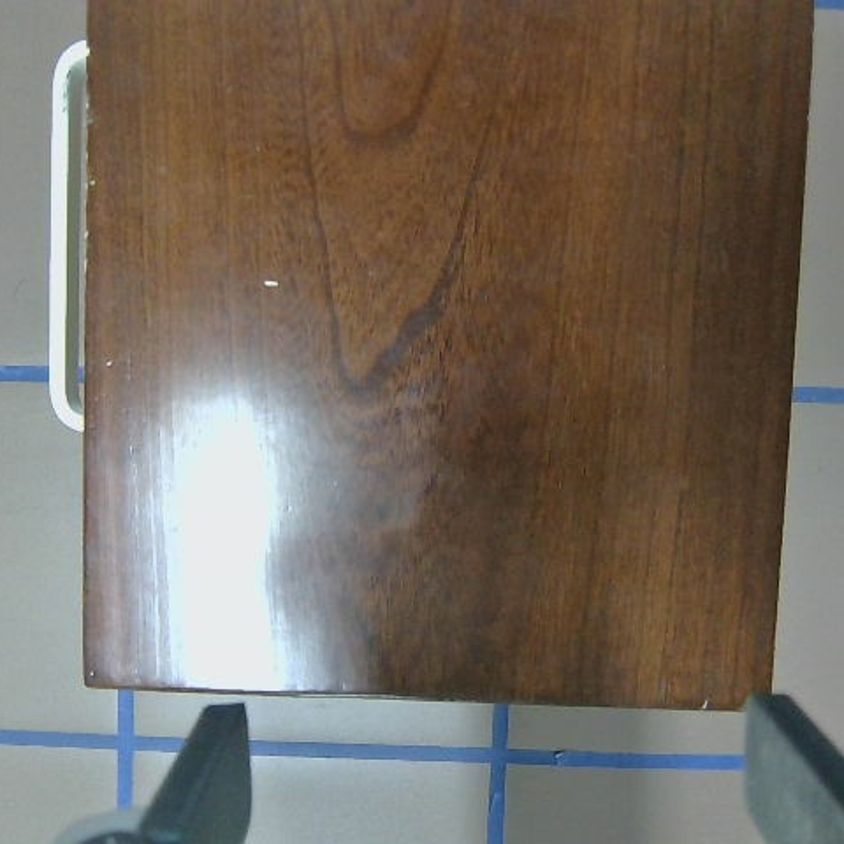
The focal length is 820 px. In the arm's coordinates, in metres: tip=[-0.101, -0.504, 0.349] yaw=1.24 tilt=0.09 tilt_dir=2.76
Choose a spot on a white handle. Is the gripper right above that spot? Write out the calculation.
White handle: at (69, 78)
Where the gripper would land: (464, 571)
Offset right in the image ≈ -0.162 m
Offset up in the image ≈ 0.204 m
Image right, in the arm's axes = (cos(yaw), sin(yaw)) = (cos(1.24), sin(1.24)) = (0.325, 0.946)
Image up, in the arm's axes = (-sin(yaw), cos(yaw)) = (-0.946, 0.325)
Move = offset right * image right + offset up * image up = -0.162 * (0.325, 0.946) + 0.204 * (-0.946, 0.325) = (-0.246, -0.087) m
Target = tip + move = (-0.101, -0.504) + (-0.246, -0.087) = (-0.347, -0.591) m
Distance to move = sqrt((-0.246)^2 + (-0.087)^2) = 0.261 m
Lined up (within 0.02 m)? 0.261 >= 0.02, so no
